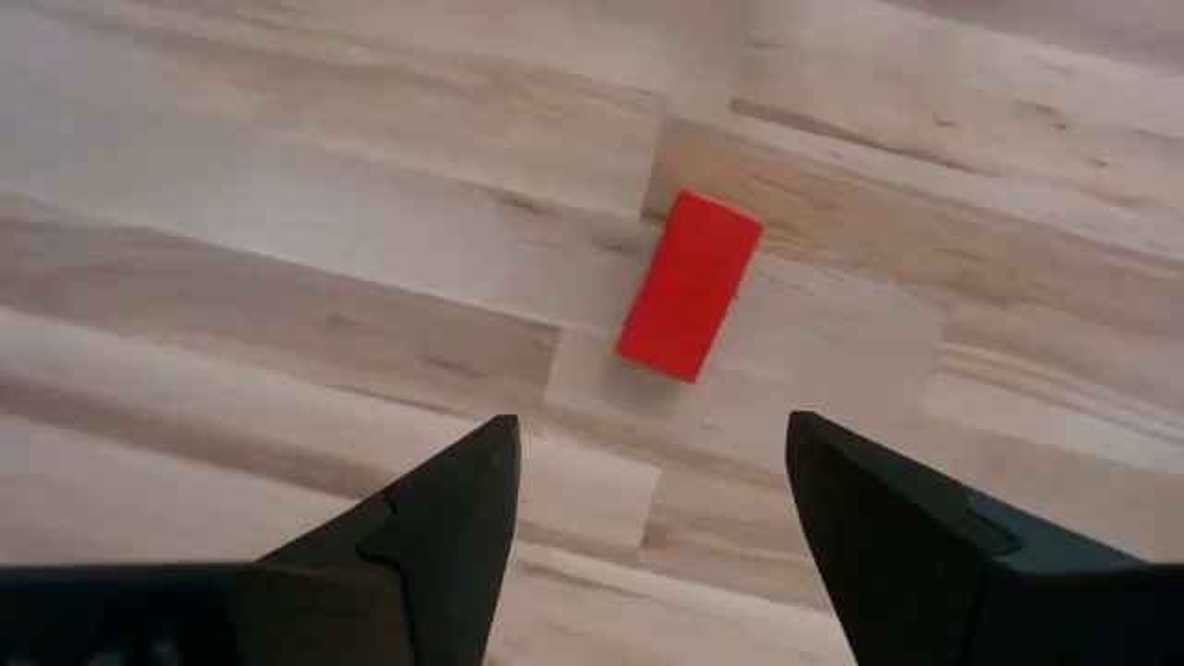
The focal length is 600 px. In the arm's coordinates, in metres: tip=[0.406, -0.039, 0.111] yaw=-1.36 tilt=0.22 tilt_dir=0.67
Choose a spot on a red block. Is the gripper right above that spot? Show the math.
Red block: at (689, 283)
Going straight down, the gripper lands at: (662, 339)
Error right in the picture: about 0.009 m
Error up in the picture: about 0.019 m
Picture right, in the arm's axes = (cos(yaw), sin(yaw)) = (cos(-1.36), sin(-1.36)) = (0.209, -0.978)
Picture up, in the arm's axes = (-sin(yaw), cos(yaw)) = (0.978, 0.209)
Move = error right * picture right + error up * picture up = 0.009 * (0.209, -0.978) + 0.019 * (0.978, 0.209) = (0.020, -0.005) m
New position = tip + move = (0.406, -0.039) + (0.020, -0.005) = (0.426, -0.044) m
Length of the move = sqrt(0.020^2 + (-0.005)^2) = 0.021 m
Lined up (within 0.02 m)? 0.021 >= 0.02, so no
